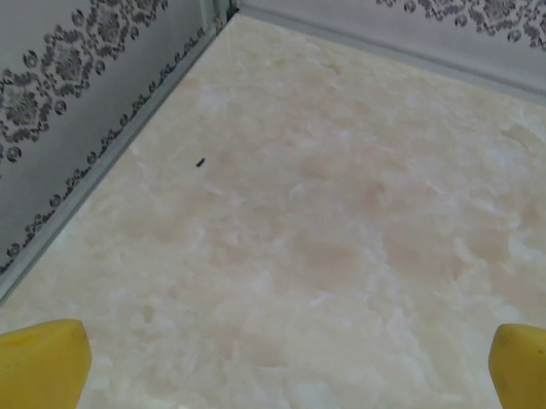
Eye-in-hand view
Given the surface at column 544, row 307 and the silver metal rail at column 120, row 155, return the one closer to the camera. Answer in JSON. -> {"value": "surface at column 544, row 307"}
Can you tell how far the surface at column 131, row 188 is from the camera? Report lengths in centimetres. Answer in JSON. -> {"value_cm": 38.3}
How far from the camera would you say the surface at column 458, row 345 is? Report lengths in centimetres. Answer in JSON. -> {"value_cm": 31.0}
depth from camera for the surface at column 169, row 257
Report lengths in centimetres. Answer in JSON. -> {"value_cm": 34.9}
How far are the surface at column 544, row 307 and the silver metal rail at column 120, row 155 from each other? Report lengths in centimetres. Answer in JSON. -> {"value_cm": 40.6}
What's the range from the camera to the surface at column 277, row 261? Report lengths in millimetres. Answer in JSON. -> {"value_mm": 346}
